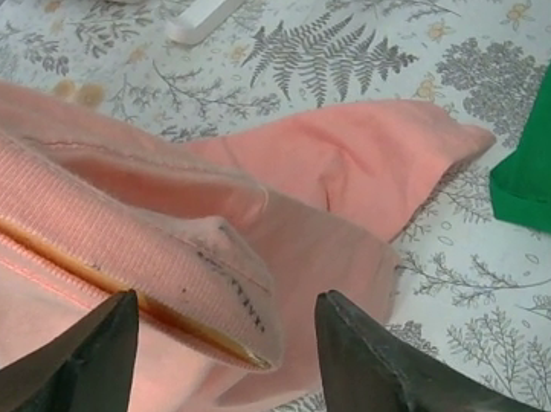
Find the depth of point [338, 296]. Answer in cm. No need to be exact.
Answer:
Roughly 14 cm.
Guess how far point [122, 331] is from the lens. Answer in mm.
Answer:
The depth is 124 mm.
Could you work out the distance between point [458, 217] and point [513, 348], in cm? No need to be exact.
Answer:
Around 10 cm.
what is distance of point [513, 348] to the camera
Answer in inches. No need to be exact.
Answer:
It's about 15 in away.
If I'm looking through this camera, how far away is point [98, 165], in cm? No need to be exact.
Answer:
Somewhere near 18 cm.
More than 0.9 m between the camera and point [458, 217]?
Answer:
no
